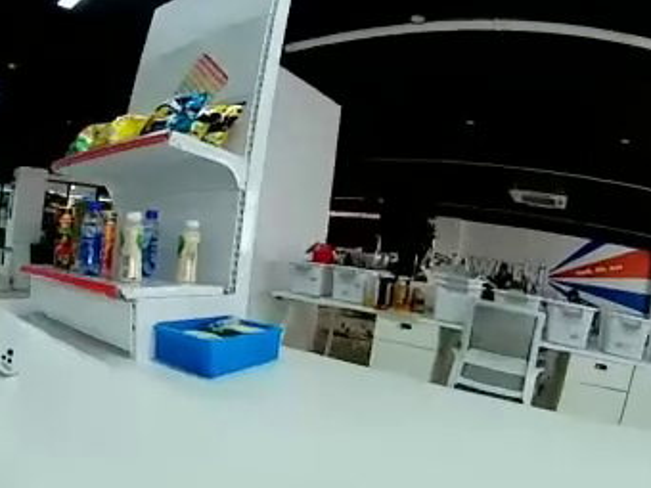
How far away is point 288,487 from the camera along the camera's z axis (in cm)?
41.9

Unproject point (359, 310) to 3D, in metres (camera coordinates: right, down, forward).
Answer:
(0.212, 0.418, 2.512)

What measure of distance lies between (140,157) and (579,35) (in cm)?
256.6

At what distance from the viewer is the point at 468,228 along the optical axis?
6713 millimetres

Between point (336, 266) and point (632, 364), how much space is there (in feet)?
6.38

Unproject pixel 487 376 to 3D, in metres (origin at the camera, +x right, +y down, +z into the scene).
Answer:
(0.919, 0.707, 2.050)

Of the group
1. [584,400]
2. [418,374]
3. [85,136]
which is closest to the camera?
[85,136]

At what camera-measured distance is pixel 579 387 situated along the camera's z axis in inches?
69.86

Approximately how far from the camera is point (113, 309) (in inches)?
33.94

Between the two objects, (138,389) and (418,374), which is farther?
(418,374)

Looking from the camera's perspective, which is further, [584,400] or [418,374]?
[418,374]

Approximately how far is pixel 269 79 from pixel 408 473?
111.1 cm

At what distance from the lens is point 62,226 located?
1.15 metres

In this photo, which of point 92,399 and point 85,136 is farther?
point 85,136

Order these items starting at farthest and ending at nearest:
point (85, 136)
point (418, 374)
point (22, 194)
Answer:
point (22, 194) → point (418, 374) → point (85, 136)

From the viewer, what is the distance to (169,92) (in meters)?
1.35

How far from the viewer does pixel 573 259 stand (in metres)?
5.89

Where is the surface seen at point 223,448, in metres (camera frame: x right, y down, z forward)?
(-0.143, 0.282, 0.497)

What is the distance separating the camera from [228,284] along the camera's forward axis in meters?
1.11

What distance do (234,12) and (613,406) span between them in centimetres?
251.9

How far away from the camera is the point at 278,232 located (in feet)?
10.17

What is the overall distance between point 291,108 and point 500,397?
8.483 ft

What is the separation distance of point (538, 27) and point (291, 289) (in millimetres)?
2535
